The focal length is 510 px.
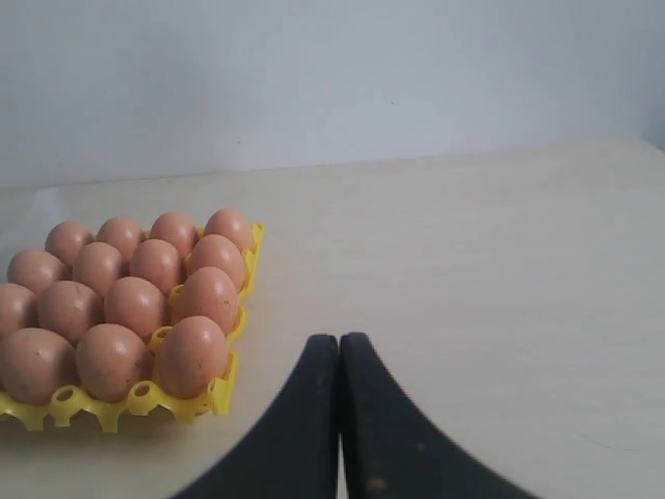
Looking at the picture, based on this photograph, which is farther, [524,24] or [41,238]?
[524,24]

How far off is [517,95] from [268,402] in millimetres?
504

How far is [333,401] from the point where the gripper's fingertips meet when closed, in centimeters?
3.0

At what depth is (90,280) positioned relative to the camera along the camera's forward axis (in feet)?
1.28

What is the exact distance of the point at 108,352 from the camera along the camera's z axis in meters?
0.32

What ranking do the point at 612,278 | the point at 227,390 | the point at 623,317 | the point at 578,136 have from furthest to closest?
the point at 578,136 > the point at 612,278 > the point at 623,317 > the point at 227,390

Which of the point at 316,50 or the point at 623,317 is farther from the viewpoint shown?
the point at 316,50

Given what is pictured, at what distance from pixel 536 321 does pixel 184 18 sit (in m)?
0.50

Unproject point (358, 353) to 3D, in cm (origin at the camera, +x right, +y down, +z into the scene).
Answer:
(0.6, 2.5, 10.4)

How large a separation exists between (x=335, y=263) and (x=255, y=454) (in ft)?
1.38

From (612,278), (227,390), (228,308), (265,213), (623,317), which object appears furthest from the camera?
(265,213)

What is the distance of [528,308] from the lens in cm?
41.6

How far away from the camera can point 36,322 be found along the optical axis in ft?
1.22

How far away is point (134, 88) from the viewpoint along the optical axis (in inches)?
25.41

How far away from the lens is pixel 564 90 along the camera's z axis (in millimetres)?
653

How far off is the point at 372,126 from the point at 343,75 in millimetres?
77

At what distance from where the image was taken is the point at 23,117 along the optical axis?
66.7cm

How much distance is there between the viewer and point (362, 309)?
430 millimetres

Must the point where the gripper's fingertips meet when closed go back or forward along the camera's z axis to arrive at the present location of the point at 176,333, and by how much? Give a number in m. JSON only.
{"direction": "forward", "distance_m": 0.200}

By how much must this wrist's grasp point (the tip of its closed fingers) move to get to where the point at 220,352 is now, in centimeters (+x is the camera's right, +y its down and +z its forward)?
(-7.1, 4.5, 20.6)

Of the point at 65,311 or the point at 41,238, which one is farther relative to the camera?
the point at 41,238

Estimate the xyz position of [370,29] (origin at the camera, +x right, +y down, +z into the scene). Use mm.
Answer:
(47, -236, 610)

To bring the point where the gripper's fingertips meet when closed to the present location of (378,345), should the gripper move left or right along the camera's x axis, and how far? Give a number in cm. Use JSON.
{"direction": "right", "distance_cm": 3.5}

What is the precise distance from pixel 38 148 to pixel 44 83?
92mm

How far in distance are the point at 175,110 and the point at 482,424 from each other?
525mm

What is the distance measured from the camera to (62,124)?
2.199ft

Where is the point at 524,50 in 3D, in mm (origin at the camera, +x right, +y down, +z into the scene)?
(234, -216, 624)
